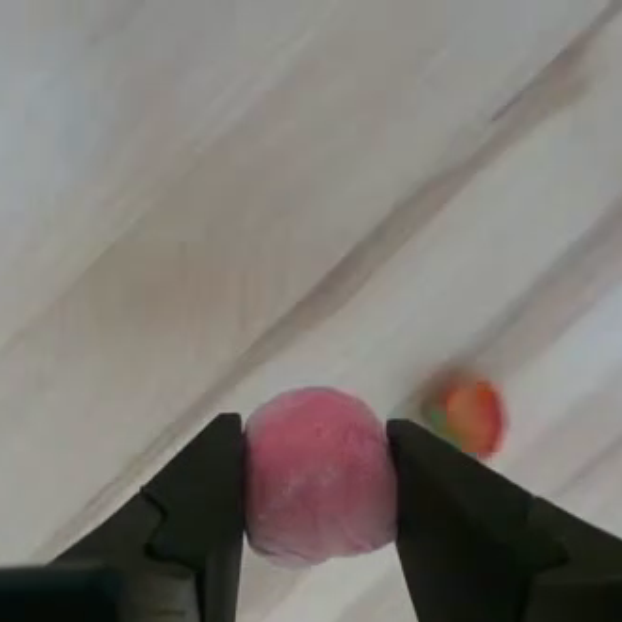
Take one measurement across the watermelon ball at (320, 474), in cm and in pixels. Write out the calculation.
Physical size ≈ 2.5 cm
Endpoints: (319, 388), (322, 560)
Apparent size = √((322 - 319)² + (560 - 388)²) = 172 px
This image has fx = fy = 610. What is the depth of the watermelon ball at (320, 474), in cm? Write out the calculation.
Distance from the camera = focal length · physical size / apparent size = 610 · 2.5 / 172 = 8.9 cm
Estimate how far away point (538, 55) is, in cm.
16.3
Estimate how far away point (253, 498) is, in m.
0.090
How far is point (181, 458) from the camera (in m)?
0.089
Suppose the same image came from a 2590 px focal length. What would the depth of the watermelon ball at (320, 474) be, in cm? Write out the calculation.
Distance from the camera = focal length · physical size / apparent size = 2590 · 2.5 / 172 = 37.6 cm
